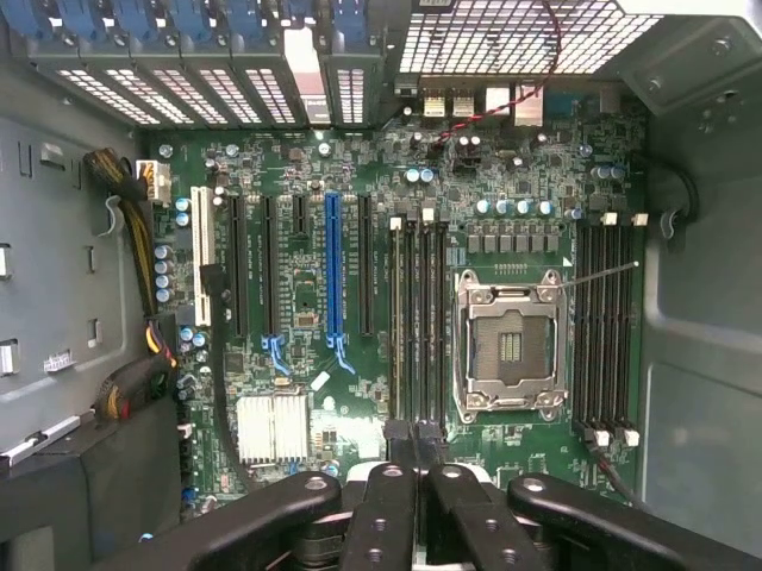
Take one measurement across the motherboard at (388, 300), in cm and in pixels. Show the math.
Real span: about 31.5 cm
Edge pixels: (169, 311), (641, 289)
Span in pixels = sqrt((641 - 169)^2 + (311 - 289)^2) = 473 px
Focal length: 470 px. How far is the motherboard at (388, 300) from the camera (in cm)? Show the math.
Depth = focal length * real span / span in pixels = 470 * 31.5 / 473 = 31.3 cm
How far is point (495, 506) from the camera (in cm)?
9.0
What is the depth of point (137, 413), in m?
0.245
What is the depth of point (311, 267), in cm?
30.6
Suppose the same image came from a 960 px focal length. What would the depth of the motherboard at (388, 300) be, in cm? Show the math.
Depth = focal length * real span / span in pixels = 960 * 31.5 / 473 = 63.9 cm
